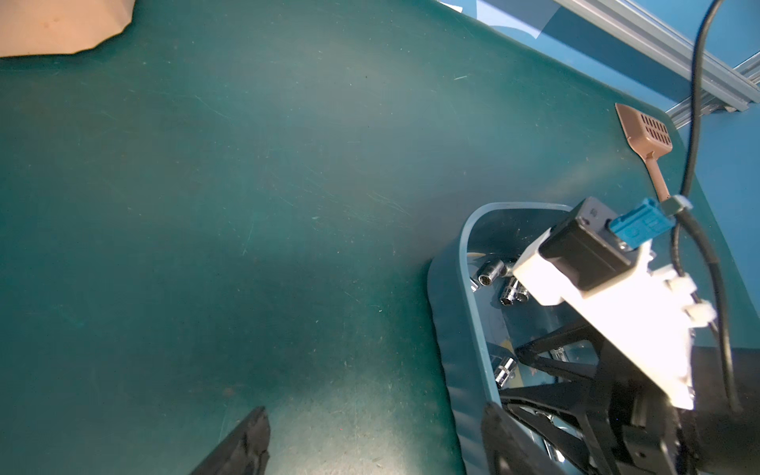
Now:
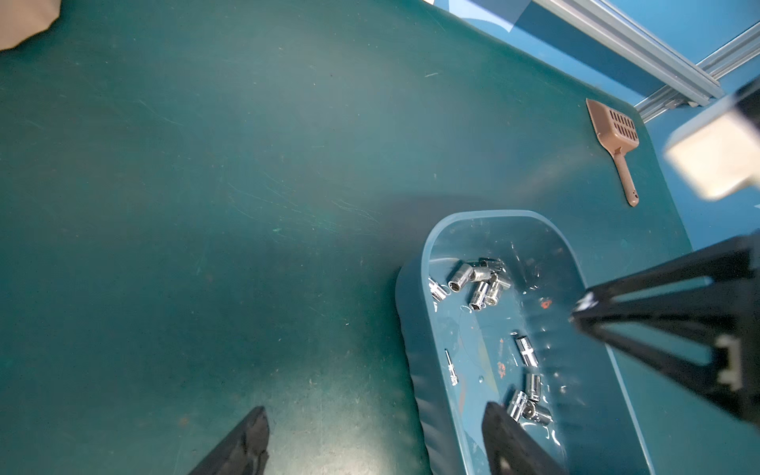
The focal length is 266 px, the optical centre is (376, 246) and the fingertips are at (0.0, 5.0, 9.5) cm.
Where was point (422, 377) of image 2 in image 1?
[456, 364]
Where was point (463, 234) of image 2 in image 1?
[494, 229]
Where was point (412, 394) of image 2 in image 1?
[444, 383]
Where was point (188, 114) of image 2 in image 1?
[237, 109]
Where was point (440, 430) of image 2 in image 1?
[475, 417]
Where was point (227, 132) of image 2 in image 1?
[272, 126]
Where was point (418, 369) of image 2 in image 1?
[451, 356]
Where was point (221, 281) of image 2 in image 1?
[264, 262]
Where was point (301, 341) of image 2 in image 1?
[337, 323]
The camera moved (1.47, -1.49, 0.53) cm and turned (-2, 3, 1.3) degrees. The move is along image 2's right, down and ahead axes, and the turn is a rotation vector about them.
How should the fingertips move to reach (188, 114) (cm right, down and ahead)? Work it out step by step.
Match in image 1: (237, 109)
Lens distortion: small
Without the rotation = (237, 109) rotated by (2, -3, -1.3) degrees = (212, 96)
Shift in x = 212 - 188 = 24 px
Pixels from centre = 212 - 376 = -164 px
Depth = (focal length * move right - pixels from centre * move ahead) / shift = (266 * 1.47 - (-164) * 0.53) / 24 = (391.02 - (-86.92)) / 24 = 477.94 / 24 = 19.9 cm
Right of the camera ~ -14.1 cm
Down from the camera ~ -9.2 cm
Offset = (right, down, depth) - fingertips = (-14.1, -9.2, 19.9) - (0.0, 5.0, 9.5) = (-14.1, -14.2, 10.4) cm
If I closed now, would that point be between the fingertips? no
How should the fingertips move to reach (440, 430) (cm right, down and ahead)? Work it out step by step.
Match in image 1: (475, 417)
Lens distortion: small
Without the rotation = (475, 417) rotated by (2, -3, -1.3) degrees = (461, 399)
Shift in y = 399 - 430 = -31 px
Pixels from centre = 399 - 246 = 153 px
Depth = (focal length * move down - pixels from centre * move ahead) / shift = (266 * (-1.49) - 153 * 0.53) / (-31) = (-396.34 - 81.09) / (-31) = -477.43 / (-31) = 15.4 cm
Right of the camera ~ 3.7 cm
Down from the camera ~ 10.0 cm
Offset = (right, down, depth) - fingertips = (3.7, 10.0, 15.4) - (0.0, 5.0, 9.5) = (3.7, 5.0, 5.9) cm
If I closed now, would that point be between the fingertips? no
